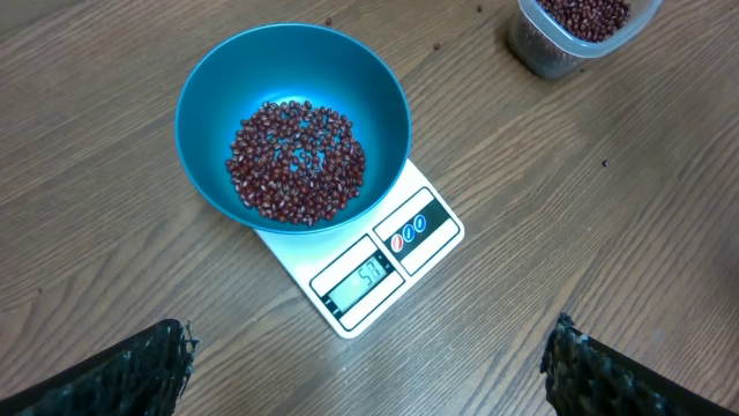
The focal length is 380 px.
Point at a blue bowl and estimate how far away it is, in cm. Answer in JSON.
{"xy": [289, 61], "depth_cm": 31.4}
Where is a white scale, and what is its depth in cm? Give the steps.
Location: (355, 265)
Opposite edges: (301, 288), (431, 185)
Apparent size = sqrt((431 - 301)^2 + (288 - 185)^2) = 166 px
Physical size: about 15.2 cm
Distance = focal length * physical size / apparent size = 380 * 15.2 / 166 = 34.8 cm
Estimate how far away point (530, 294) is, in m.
0.363
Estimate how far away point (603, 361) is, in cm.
7.4
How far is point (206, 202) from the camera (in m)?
0.345
